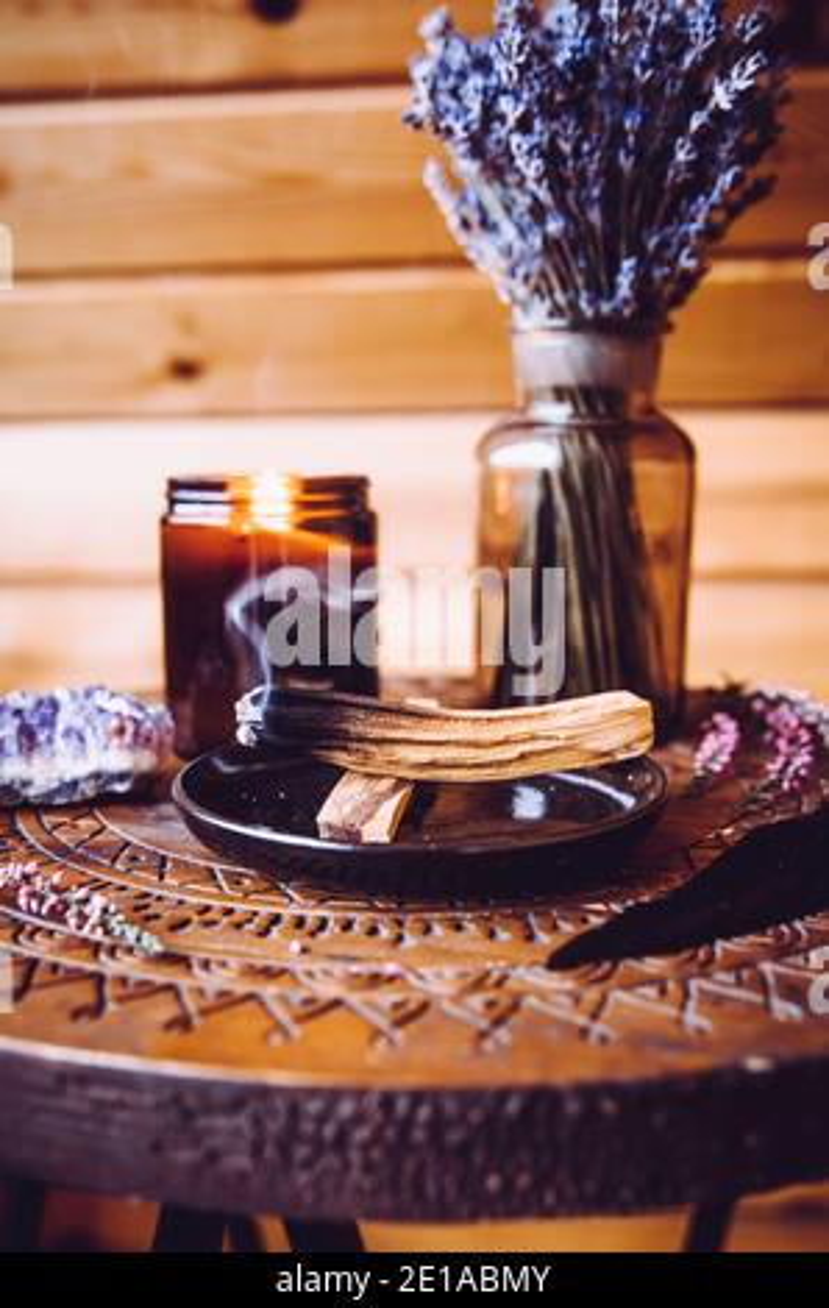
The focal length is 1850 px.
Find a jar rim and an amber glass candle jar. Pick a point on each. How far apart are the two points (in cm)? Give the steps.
Jar rim: at (265, 485), depth ≈ 61.4 cm
Amber glass candle jar: at (262, 594), depth ≈ 62.1 cm
Gap across the image ≈ 3.6 cm
Depth gap = 62.1 - 61.4 = 0.7 cm
Distance = √(gap across the image² + depth gap²) = √(3.6² + 0.7²) = 3.7 cm
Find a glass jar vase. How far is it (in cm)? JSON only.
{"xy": [585, 527], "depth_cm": 63.2}
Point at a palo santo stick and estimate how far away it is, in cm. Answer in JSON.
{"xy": [454, 736], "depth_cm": 55.9}
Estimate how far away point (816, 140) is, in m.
0.83
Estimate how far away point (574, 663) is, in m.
0.64
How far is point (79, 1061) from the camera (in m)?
0.44
